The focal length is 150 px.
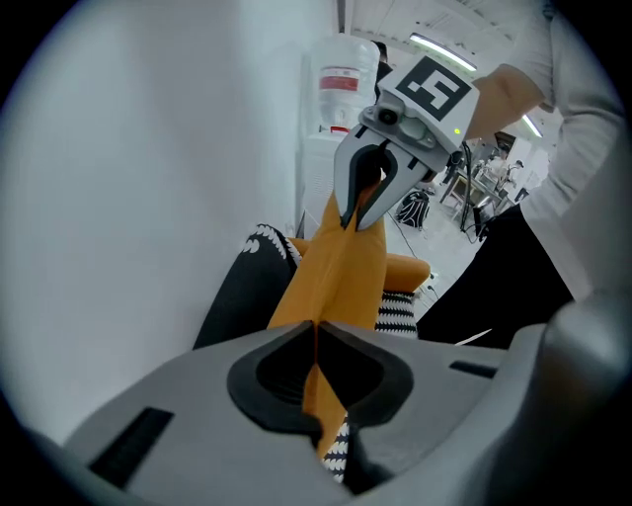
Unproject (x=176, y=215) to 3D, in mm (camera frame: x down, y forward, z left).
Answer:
(-50, 177, 207)

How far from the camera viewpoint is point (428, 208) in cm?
143.4

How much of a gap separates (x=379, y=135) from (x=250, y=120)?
34.4 cm

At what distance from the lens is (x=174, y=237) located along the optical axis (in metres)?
0.180

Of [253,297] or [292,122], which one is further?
[292,122]

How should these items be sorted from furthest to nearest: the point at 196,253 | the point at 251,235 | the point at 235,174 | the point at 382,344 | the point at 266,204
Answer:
the point at 266,204
the point at 251,235
the point at 235,174
the point at 196,253
the point at 382,344

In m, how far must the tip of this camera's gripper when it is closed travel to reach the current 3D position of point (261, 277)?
0.305

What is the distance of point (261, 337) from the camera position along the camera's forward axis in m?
0.077

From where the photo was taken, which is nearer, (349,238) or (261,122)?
(349,238)

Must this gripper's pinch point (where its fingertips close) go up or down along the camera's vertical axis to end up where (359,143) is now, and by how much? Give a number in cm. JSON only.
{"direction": "up", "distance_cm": 16.7}

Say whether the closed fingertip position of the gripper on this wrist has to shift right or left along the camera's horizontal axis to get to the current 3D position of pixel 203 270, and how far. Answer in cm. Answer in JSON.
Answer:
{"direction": "left", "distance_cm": 22.3}

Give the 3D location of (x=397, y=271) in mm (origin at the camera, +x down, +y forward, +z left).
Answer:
(91, 561, -349)

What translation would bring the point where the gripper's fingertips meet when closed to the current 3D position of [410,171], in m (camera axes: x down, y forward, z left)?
(-0.132, 0.015, -0.091)

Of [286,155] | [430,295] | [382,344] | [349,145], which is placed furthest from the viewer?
[430,295]

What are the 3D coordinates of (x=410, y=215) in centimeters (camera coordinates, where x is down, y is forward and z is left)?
(-39.8, 157.9, -117.0)

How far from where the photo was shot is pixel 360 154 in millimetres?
139

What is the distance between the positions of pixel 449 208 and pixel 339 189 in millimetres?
3410

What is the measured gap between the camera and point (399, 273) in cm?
56.2

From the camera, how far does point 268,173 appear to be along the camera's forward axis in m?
0.478

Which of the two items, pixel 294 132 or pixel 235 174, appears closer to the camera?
pixel 235 174

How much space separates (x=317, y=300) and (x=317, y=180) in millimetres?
794

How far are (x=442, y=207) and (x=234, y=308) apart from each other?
3.355 meters

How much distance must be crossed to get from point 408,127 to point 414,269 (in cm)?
57.3

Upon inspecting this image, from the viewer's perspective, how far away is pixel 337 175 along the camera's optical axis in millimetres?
153

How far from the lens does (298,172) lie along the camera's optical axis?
2.822ft

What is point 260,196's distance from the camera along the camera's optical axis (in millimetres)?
459

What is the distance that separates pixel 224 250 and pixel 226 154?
0.696 feet
